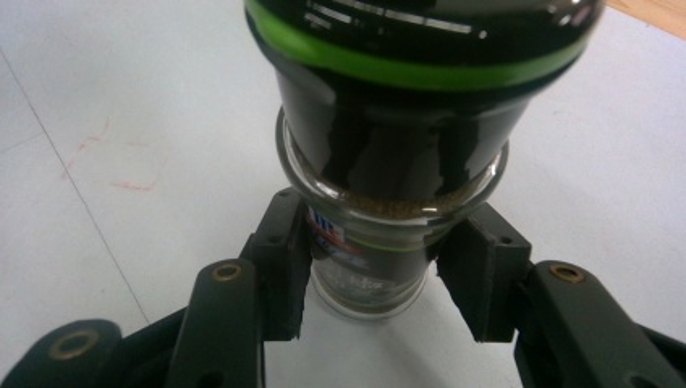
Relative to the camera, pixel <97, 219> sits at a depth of 0.141 m.
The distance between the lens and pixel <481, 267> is 0.071 m.
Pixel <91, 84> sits 0.181 m from the camera.
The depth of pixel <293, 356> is 0.115 m.
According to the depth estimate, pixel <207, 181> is 0.150 m from the camera.
